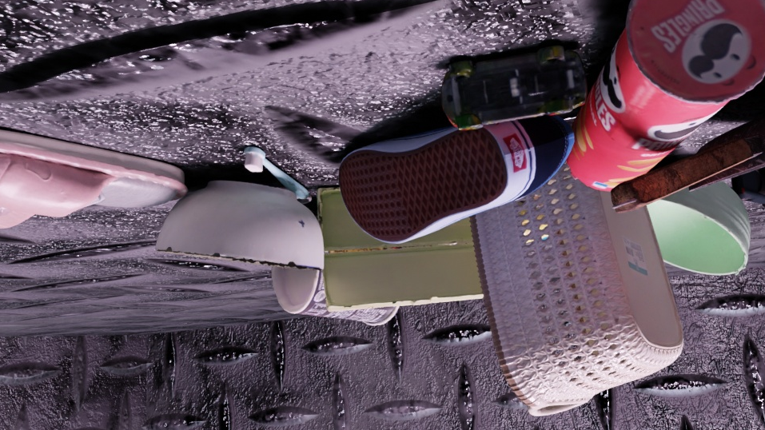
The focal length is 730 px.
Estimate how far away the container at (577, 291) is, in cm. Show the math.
Edges: (564, 167), (632, 381)
Physical span across the view ≈ 21.9 cm
Apparent span = √((632 − 564)² + (381 − 167)²) = 225 px
Distance = focal length × physical span / apparent span = 730 × 21.9 / 225 = 71.1 cm
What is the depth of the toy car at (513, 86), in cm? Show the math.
Edges: (441, 98), (585, 73)
Physical span across the view ≈ 9.1 cm
Apparent span = √((585 − 441)² + (98 − 73)²) = 146 px
Distance = focal length × physical span / apparent span = 730 × 9.1 / 146 = 45.5 cm
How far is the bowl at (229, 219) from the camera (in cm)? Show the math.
Edges: (162, 224), (323, 239)
Physical span across the view ≈ 15.2 cm
Apparent span = √((323 − 162)² + (239 − 224)²) = 162 px
Distance = focal length × physical span / apparent span = 730 × 15.2 / 162 = 68.5 cm
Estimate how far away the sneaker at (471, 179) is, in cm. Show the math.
Edges: (340, 194), (573, 145)
Physical span across the view ≈ 18.9 cm
Apparent span = √((573 − 340)² + (194 − 145)²) = 238 px
Distance = focal length × physical span / apparent span = 730 × 18.9 / 238 = 58.0 cm
